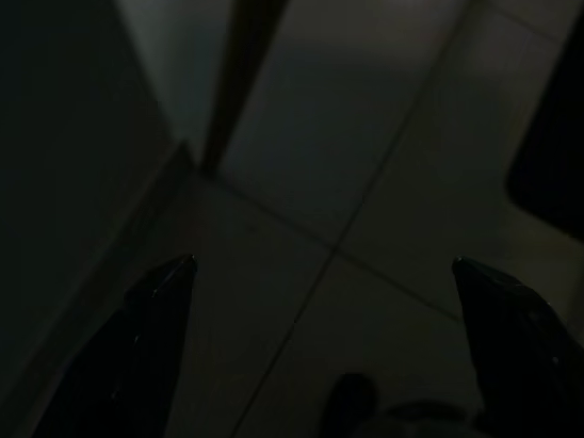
Estimate the distance between the camera and pixel (354, 264). (Unit: cm) Just the number. 68.9
Say whether pixel (285, 390) is located less than 100 cm from the camera that shot this. Return a boolean. true
the depth at pixel (113, 230) in cm? Just the number. 57.7
